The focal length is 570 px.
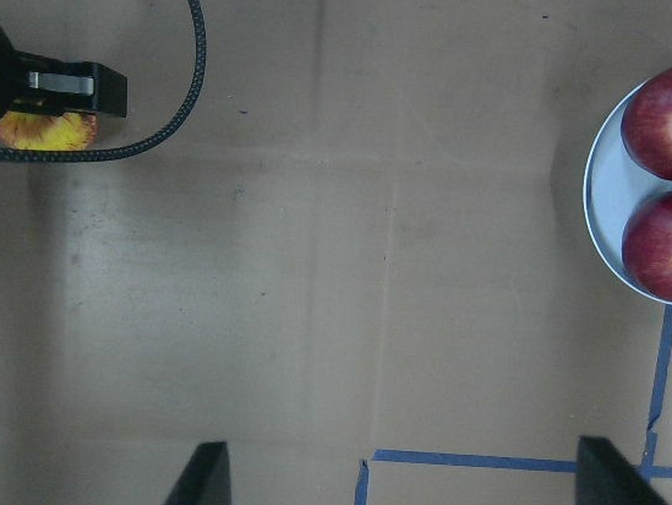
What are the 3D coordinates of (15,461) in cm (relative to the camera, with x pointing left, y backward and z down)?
(26.5, -48.2, 17.3)

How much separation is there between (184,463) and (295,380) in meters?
0.118

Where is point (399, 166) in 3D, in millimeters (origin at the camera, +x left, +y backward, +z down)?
(-50, -438, -67)

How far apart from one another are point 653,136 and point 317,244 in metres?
0.252

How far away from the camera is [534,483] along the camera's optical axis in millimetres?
471

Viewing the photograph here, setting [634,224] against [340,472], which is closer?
[634,224]

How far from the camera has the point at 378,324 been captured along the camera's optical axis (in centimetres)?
45.6

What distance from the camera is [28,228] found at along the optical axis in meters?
0.454

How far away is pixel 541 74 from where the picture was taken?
1.393ft

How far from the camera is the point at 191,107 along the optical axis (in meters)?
0.436

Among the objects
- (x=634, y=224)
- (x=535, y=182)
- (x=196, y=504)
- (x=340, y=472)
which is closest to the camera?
(x=196, y=504)

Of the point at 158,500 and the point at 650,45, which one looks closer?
the point at 650,45

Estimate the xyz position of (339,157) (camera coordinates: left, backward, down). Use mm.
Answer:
(-3, -438, -74)

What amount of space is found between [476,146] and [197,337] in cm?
26.8

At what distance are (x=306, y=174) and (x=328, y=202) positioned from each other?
0.028 meters

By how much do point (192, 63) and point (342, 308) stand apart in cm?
22.1

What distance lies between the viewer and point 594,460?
0.132m

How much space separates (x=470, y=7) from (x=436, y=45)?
3.8 centimetres

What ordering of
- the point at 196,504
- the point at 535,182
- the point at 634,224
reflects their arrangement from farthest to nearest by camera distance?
the point at 535,182, the point at 634,224, the point at 196,504

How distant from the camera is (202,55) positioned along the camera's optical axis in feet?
1.413

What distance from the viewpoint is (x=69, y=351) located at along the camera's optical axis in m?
0.467

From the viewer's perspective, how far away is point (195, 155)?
442 mm
